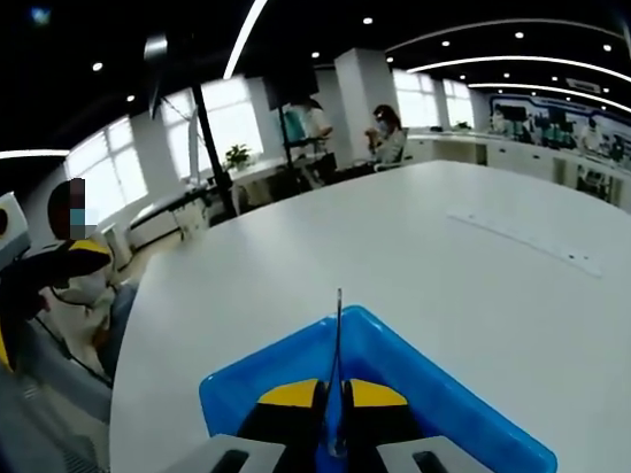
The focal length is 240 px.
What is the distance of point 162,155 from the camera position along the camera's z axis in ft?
10.770

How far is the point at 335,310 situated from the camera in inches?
9.37

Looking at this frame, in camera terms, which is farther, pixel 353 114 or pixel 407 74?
pixel 407 74

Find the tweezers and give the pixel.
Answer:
[338, 331]

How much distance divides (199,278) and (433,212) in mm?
437

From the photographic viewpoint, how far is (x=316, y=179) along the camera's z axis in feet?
7.671

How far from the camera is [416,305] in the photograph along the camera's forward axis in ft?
0.712

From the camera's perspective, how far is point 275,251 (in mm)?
398

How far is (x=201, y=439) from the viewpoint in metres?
0.121

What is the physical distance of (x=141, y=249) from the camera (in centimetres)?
349.4

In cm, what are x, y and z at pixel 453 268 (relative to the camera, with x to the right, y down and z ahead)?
(16.6, 3.5, 25.7)

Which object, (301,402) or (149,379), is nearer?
(301,402)

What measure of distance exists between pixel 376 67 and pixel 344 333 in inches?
174.63

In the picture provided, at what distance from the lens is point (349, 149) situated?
449.9cm

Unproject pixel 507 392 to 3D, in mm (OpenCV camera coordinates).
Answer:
(138, 108, 105)

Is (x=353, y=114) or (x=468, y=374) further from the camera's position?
(x=353, y=114)

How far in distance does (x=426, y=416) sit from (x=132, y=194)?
177.00 inches

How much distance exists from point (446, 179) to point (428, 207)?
262 mm
